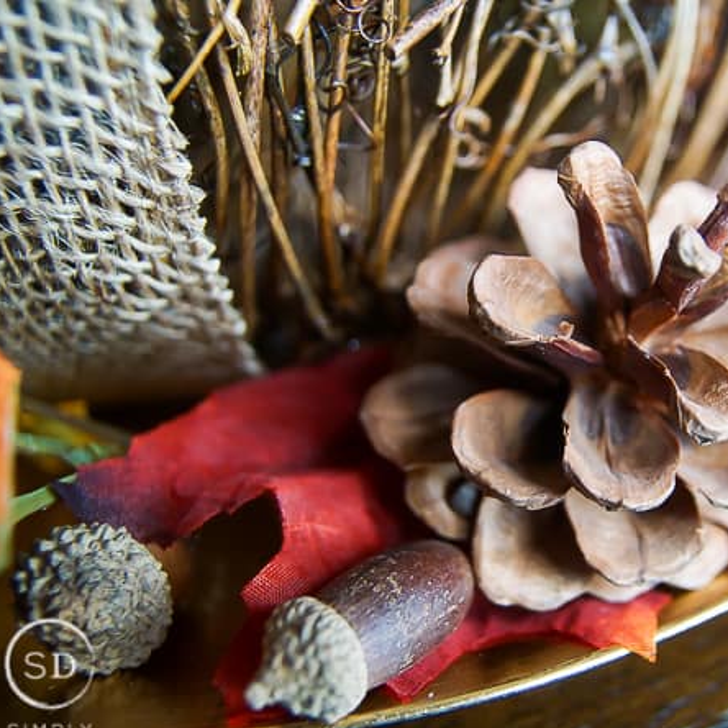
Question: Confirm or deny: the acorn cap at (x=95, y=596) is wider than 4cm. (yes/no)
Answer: no

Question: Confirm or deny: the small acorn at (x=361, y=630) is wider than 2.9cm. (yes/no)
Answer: no

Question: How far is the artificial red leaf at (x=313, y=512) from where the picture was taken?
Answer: About 19.4cm.

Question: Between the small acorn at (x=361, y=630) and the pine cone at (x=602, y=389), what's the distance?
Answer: Somewhere around 4.4cm.

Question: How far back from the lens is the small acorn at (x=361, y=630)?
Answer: Somewhere near 17.6cm.

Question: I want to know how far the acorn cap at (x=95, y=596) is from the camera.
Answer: Close to 17.9cm.

